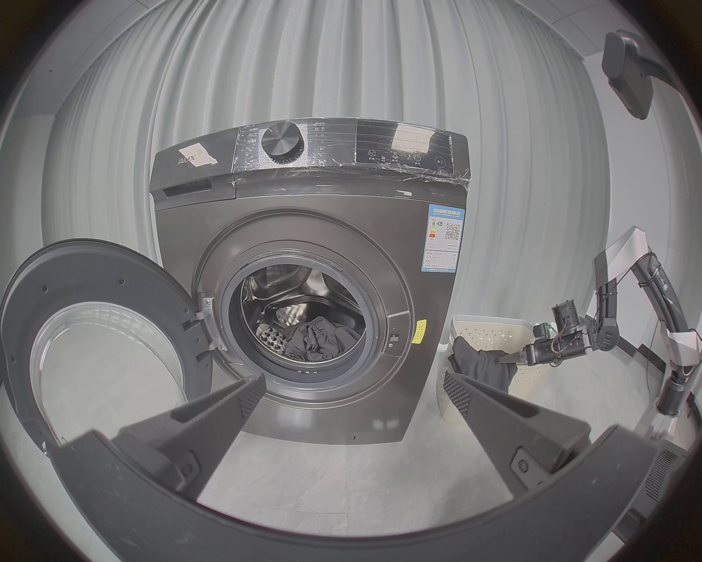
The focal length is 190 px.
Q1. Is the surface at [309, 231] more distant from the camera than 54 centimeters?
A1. No.

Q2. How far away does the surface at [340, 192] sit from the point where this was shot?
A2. Approximately 26.7 centimeters.

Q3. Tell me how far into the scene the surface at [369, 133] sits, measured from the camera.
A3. Roughly 23.9 centimeters.

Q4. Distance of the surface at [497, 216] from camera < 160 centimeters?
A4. Yes.

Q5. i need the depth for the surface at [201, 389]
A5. Close to 30.8 centimeters.

